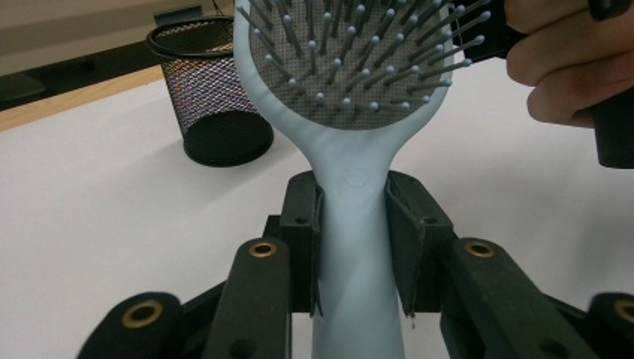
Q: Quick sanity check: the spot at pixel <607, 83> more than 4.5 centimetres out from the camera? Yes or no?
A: Yes
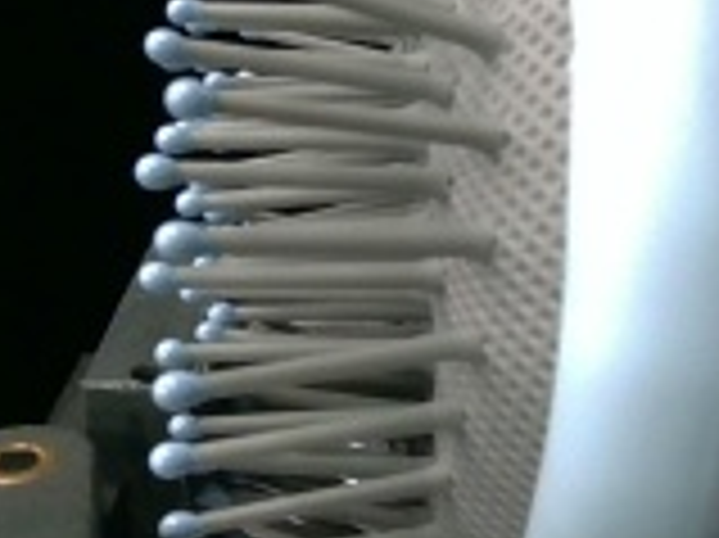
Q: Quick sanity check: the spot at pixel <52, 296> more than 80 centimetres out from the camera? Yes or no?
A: Yes
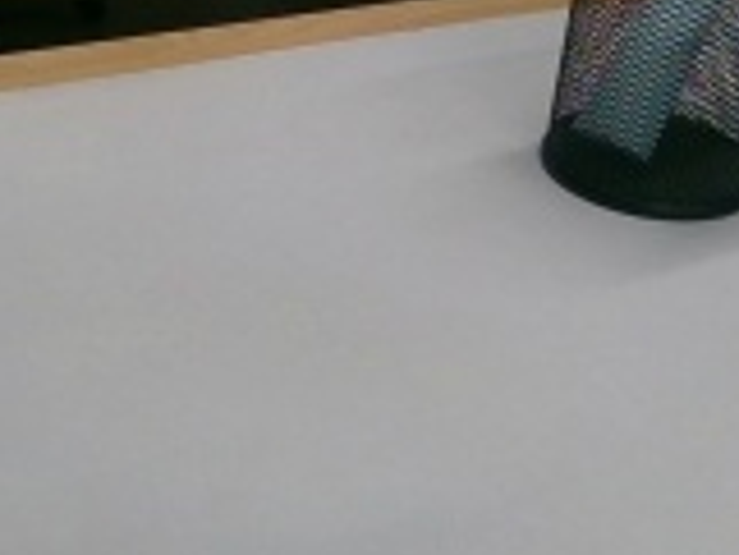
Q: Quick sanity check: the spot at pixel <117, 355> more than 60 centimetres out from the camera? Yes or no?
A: No
